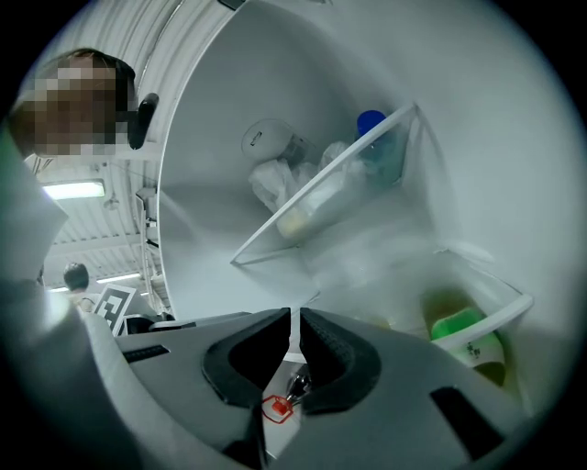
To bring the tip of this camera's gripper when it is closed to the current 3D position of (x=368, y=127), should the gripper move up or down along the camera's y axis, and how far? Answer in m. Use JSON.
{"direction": "up", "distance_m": 0.204}

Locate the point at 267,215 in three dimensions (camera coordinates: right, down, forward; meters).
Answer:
(-0.093, -0.079, 0.494)

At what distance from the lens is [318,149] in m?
0.38

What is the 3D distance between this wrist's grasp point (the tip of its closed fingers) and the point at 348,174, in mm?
208

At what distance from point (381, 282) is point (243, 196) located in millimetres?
505

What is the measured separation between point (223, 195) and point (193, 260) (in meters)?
0.22

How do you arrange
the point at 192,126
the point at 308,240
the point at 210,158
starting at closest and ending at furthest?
1. the point at 192,126
2. the point at 210,158
3. the point at 308,240

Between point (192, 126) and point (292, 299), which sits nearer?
point (192, 126)

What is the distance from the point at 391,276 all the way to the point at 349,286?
13.2 centimetres

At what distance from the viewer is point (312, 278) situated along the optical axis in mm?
499

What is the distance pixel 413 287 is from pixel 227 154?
1.910 feet

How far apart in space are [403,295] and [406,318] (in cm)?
7.2

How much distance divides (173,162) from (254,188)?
0.669ft

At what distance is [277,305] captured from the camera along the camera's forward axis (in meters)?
0.35

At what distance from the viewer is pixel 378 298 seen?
35.7 centimetres

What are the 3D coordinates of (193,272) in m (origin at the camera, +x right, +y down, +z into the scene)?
(-0.205, 0.073, 0.247)

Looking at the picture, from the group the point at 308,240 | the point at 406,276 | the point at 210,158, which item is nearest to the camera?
the point at 210,158

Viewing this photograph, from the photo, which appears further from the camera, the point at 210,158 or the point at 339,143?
the point at 210,158

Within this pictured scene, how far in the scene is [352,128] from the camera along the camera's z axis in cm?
33.0

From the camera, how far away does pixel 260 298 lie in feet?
1.07

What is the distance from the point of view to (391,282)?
0.34 metres

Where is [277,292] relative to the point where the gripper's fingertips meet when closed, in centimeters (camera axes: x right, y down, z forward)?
(-3.6, 10.1, 26.1)

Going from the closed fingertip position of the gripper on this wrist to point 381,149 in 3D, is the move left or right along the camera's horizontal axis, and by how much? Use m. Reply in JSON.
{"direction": "right", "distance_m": 0.139}

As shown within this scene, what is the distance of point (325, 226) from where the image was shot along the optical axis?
42.8cm

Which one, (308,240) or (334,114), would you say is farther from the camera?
(308,240)

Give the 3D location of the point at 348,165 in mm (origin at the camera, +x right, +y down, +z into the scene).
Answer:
(90, -115, 200)

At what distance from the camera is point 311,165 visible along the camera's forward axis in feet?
0.87
